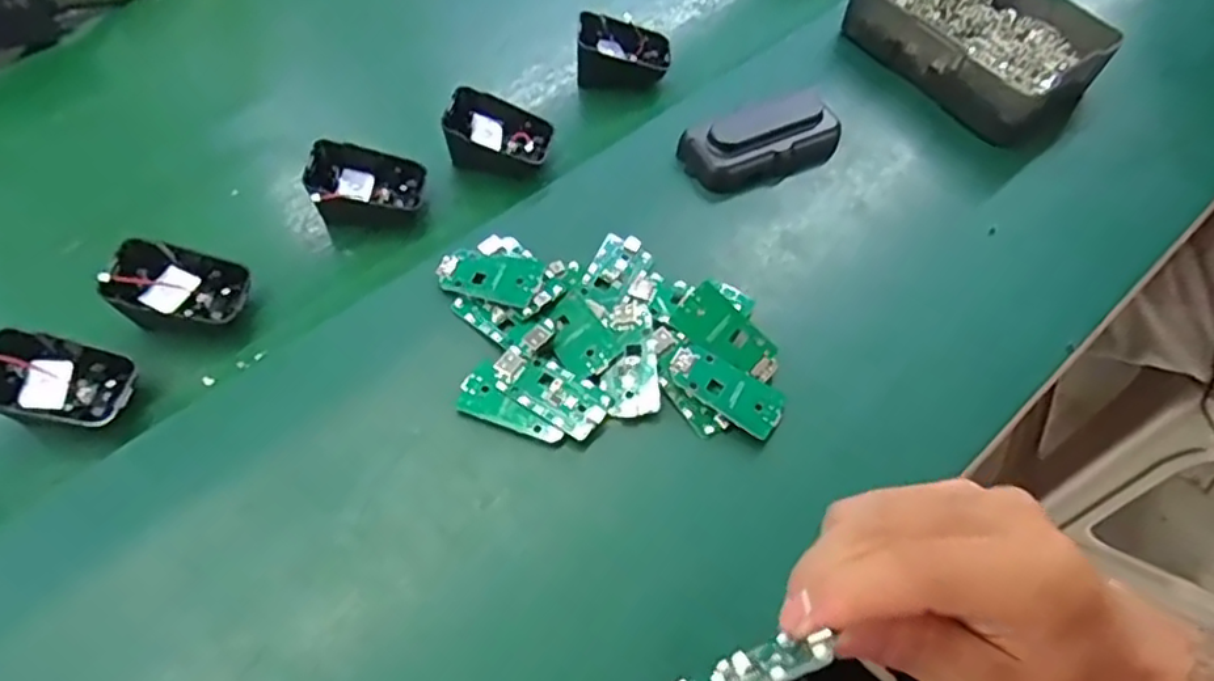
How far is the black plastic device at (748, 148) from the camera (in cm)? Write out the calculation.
Opposite edges: (685, 172), (837, 116)
True size ≈ 10.7 cm
Size in the image = sqrt((837 - 685)^2 + (172 - 116)^2) = 162 px
Focal length ≈ 760 px
Depth = focal length * true size / size in the image = 760 * 10.7 / 162 = 50.2 cm
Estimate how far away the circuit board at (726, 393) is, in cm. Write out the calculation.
Opposite edges: (670, 357), (779, 423)
True size ≈ 6.8 cm
Size in the image = sqrt((779 - 670)^2 + (423 - 357)^2) = 127 px
Depth = focal length * true size / size in the image = 760 * 6.8 / 127 = 40.7 cm
